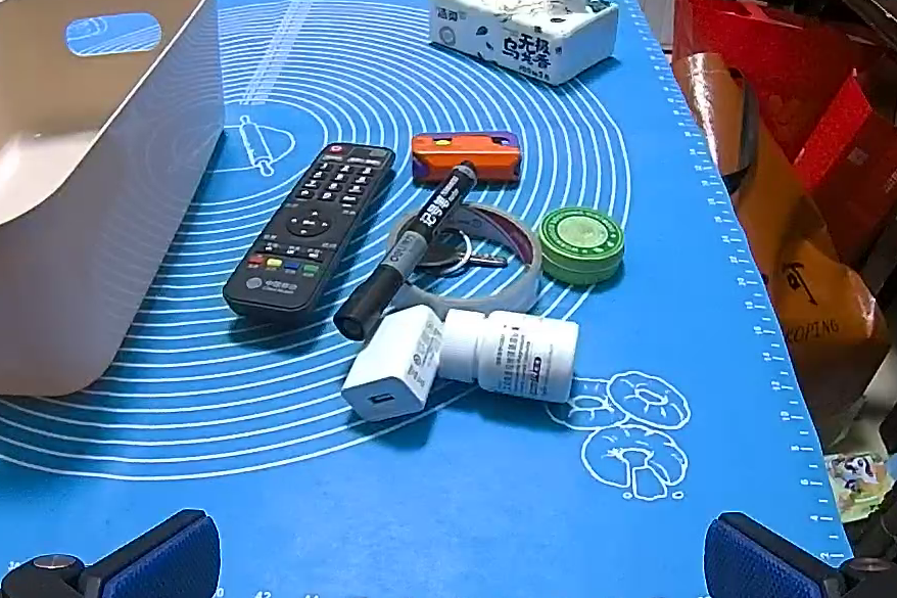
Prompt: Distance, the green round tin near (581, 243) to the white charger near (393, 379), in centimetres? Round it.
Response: 15 centimetres

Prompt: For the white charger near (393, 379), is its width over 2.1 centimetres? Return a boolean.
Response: true

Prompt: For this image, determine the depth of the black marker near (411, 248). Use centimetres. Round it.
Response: 38 centimetres

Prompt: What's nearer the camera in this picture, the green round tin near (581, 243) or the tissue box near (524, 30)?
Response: the green round tin

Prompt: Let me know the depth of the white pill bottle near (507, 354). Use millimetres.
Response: 339 millimetres

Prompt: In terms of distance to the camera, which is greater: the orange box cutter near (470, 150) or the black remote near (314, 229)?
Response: the orange box cutter

